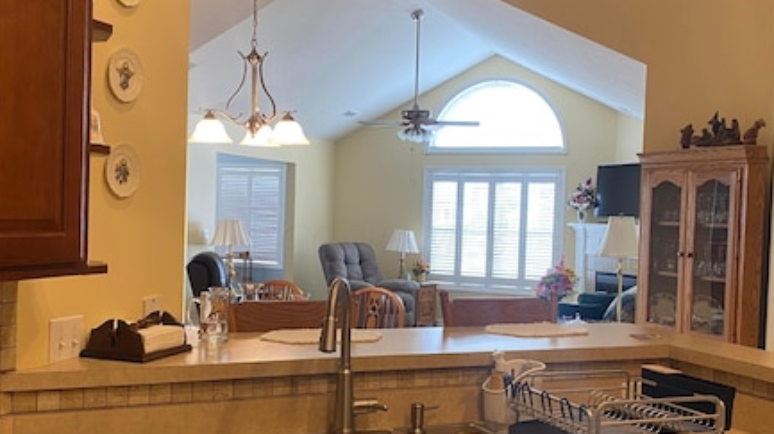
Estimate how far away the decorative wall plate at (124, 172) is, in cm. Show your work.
Opposite edges: (122, 145), (122, 200)
Real size ≈ 13.9 cm
Size in the image = 200 − 145 = 55 px
Focal length ≈ 830 px
Distance = focal length × real size / size in the image = 830 × 13.9 / 55 = 209.8 cm
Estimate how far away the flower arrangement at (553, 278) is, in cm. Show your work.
Opposite edges: (537, 281), (577, 281)
Real size ≈ 25.9 cm
Size in the image = 577 − 537 = 40 px
Distance = focal length × real size / size in the image = 830 × 25.9 / 40 = 537.4 cm
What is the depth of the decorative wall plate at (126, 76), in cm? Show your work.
Opposite edges: (124, 49), (124, 104)
Real size ≈ 14.0 cm
Size in the image = 104 − 49 = 55 px
Distance = focal length × real size / size in the image = 830 × 14.0 / 55 = 211.3 cm
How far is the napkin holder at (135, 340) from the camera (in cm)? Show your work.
Opposite edges: (80, 351), (186, 333)
Real size ≈ 25.6 cm
Size in the image = √((186 − 80)² + (351 − 333)²) = 108 px
Distance = focal length × real size / size in the image = 830 × 25.6 / 108 = 196.7 cm
